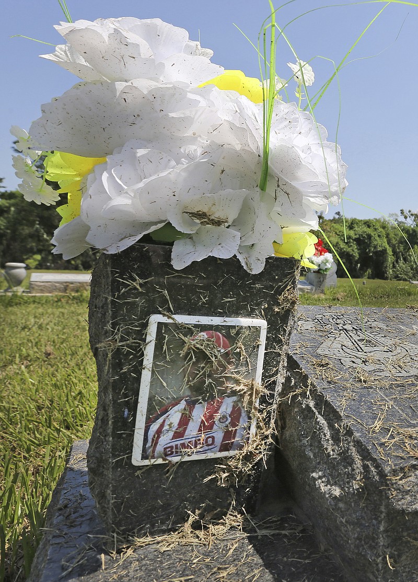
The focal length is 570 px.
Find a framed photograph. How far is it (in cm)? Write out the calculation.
Pixel: (198, 388)
Endpoints: (163, 461), (230, 318)
Size in pixels = √((230 − 163)² + (461 − 318)²) = 158 px
Real size ≈ 13.0 cm
Depth = focal length × real size ÷ size in pixels = 570 × 13.0 ÷ 158 = 46.9 cm
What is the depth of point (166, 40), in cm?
42.1
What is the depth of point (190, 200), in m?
0.427
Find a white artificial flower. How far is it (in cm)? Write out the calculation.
Pixel: (120, 116)
Endpoints: (30, 128), (229, 100)
Size in pixels = √((229 − 30)² + (128 − 100)²) = 201 px
Real size ≈ 14.8 cm
Depth = focal length × real size ÷ size in pixels = 570 × 14.8 ÷ 201 = 42.0 cm
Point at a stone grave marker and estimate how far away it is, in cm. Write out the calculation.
Pixel: (171, 381)
Endpoints: (159, 531), (208, 258)
Size in pixels = √((208 − 159)² + (531 − 258)²) = 277 px
Real size ≈ 22.7 cm
Depth = focal length × real size ÷ size in pixels = 570 × 22.7 ÷ 277 = 46.7 cm
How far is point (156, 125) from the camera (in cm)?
42.8
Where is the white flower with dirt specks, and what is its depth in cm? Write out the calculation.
Pixel: (132, 52)
Endpoints: (44, 56), (221, 68)
Size in pixels = √((221 − 44)² + (68 − 56)²) = 177 px
Real size ≈ 13.0 cm
Depth = focal length × real size ÷ size in pixels = 570 × 13.0 ÷ 177 = 41.9 cm
